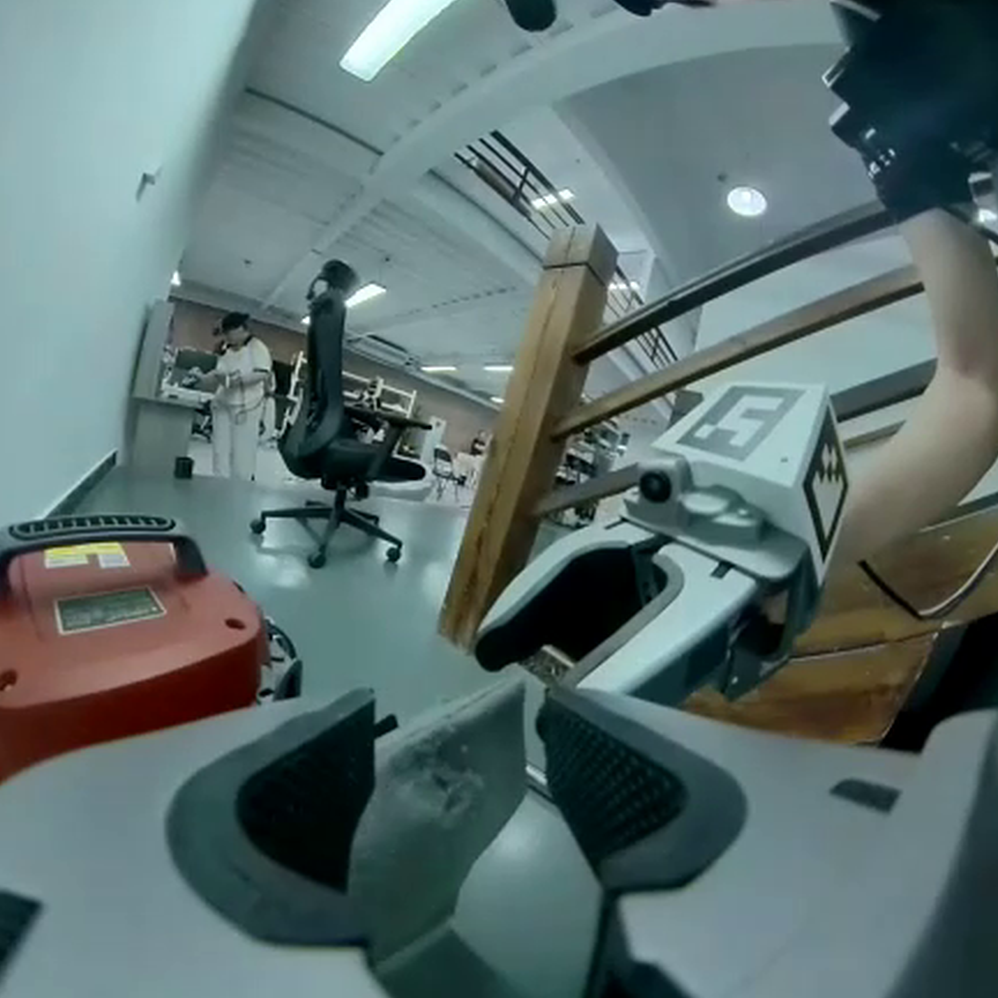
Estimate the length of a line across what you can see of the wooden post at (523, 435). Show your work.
True size ≈ 18.8 cm
Endpoints: (497, 428), (563, 447)
Apparent size = √((563 - 497)² + (447 - 428)²) = 69 px
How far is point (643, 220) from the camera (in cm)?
372.7
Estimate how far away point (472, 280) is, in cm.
361.9
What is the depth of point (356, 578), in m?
1.290
